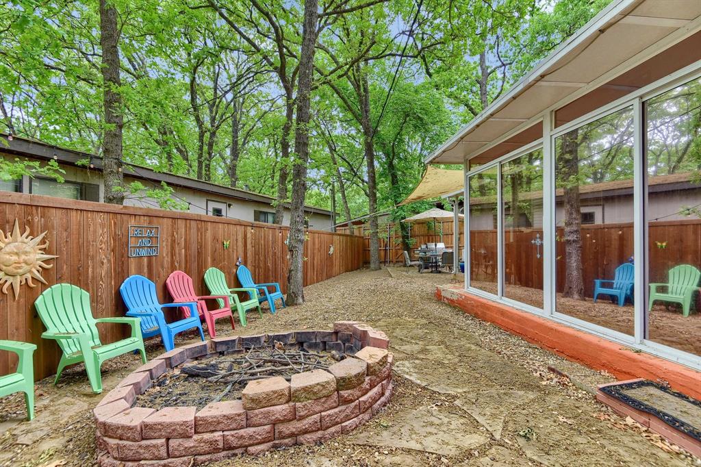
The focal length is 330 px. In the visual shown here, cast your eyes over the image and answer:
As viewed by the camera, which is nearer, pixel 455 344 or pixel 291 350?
pixel 291 350

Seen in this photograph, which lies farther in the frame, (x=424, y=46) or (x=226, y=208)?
(x=226, y=208)

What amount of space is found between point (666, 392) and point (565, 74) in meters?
2.59

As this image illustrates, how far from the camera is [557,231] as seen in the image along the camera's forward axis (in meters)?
3.56

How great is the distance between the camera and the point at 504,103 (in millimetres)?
3463

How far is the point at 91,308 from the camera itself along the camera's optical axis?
321 centimetres

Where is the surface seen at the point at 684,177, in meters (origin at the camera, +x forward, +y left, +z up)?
(2.51, -2.56, 0.43)

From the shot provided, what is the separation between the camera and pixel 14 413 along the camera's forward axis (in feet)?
7.15

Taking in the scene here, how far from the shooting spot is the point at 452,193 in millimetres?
8023

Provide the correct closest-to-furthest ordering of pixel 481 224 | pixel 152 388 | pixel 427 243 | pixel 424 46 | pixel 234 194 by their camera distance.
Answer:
pixel 152 388 → pixel 481 224 → pixel 424 46 → pixel 234 194 → pixel 427 243

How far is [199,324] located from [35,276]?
154 cm

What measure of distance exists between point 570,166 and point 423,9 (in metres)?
7.62

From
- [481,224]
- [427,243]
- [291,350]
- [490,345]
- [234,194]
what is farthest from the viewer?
[427,243]

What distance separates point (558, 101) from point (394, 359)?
3.21 metres

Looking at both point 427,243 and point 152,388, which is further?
point 427,243

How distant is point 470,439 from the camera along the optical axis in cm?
183

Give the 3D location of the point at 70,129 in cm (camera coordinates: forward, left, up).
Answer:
(572, 492, 183)

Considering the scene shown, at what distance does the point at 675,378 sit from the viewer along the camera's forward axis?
2188mm

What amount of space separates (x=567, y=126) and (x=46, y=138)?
8.42 metres

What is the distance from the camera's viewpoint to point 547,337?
3.38 meters

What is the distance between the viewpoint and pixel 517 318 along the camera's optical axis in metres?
3.89

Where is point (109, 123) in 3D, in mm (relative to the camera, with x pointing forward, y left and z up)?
(5176, 3827, 1743)

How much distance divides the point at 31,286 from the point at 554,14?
1191 centimetres
